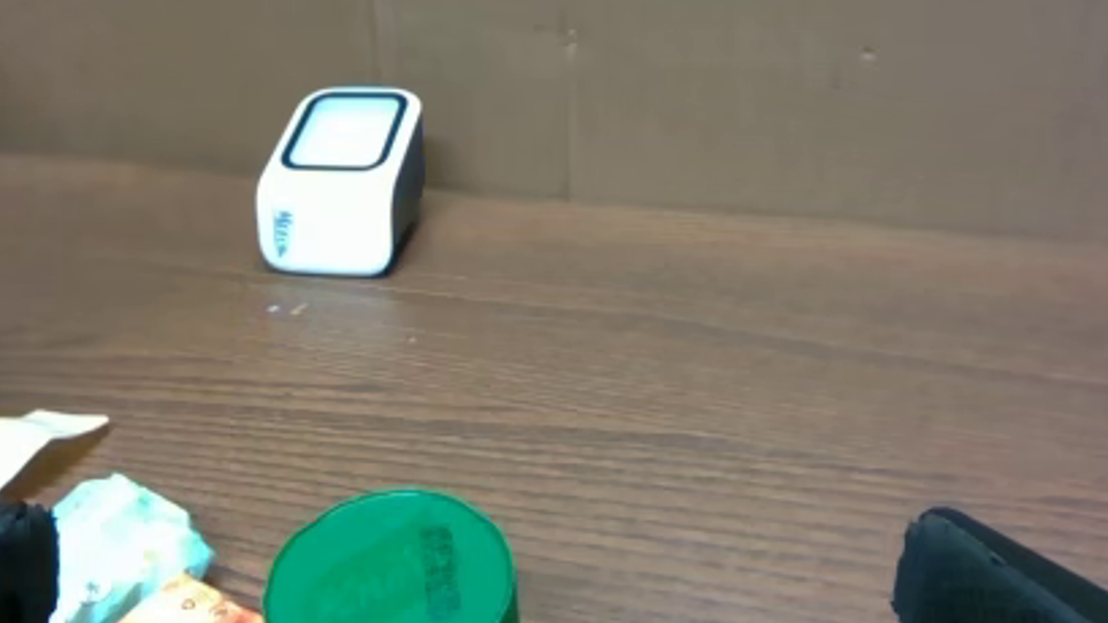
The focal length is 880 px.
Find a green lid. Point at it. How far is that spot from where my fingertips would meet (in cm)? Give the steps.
Where the fingertips would meet: at (480, 549), depth ~ 9.5 cm
Green lid: at (391, 608), depth ~ 22.1 cm
Ahead = object depth - fingertip depth = 22.1 - 9.5 = 12.6 cm
Right of the fingertips ~ -2.3 cm
Down from the fingertips ~ 6.1 cm
Total distance = sqrt(ahead**2 + right**2 + down**2) = sqrt(12.6**2 + (-2.3)**2 + 6.1**2) = 14.2 cm
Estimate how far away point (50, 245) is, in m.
0.63
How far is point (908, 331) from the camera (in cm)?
47.1
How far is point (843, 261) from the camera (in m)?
0.55
